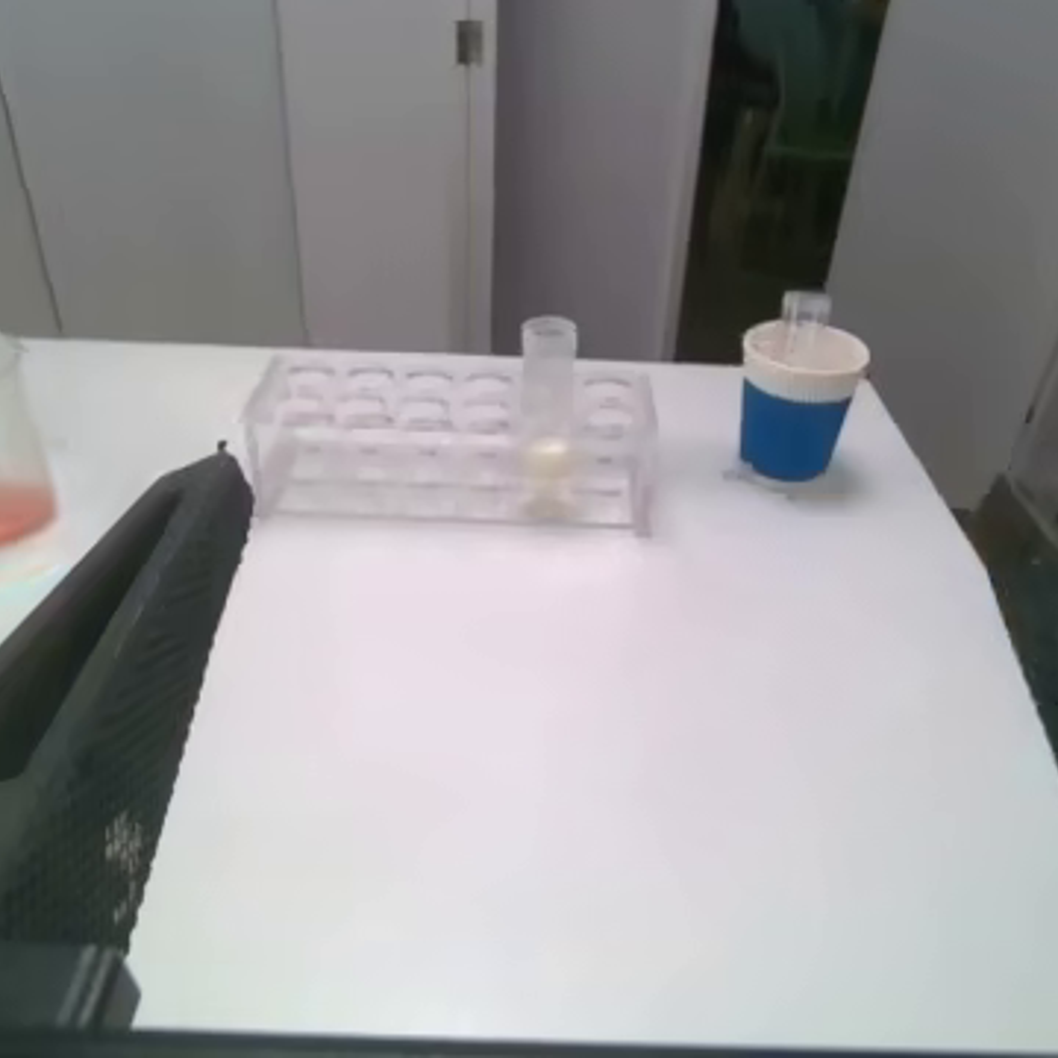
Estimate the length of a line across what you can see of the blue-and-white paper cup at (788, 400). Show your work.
Physical size ≈ 6.4 cm
Opposite edges: (745, 399), (851, 403)
Size in the image = √((851 - 745)² + (403 - 399)²) = 106 px
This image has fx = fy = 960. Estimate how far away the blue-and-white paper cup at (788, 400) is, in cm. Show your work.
Distance from the camera = focal length · physical size / size in the image = 960 · 6.4 / 106 = 58.0 cm
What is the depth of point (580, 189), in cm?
132.6
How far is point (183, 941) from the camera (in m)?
0.359
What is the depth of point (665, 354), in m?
1.374
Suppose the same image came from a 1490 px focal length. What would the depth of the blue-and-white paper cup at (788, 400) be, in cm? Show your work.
Distance from the camera = focal length · physical size / size in the image = 1490 · 6.4 / 106 = 90.0 cm
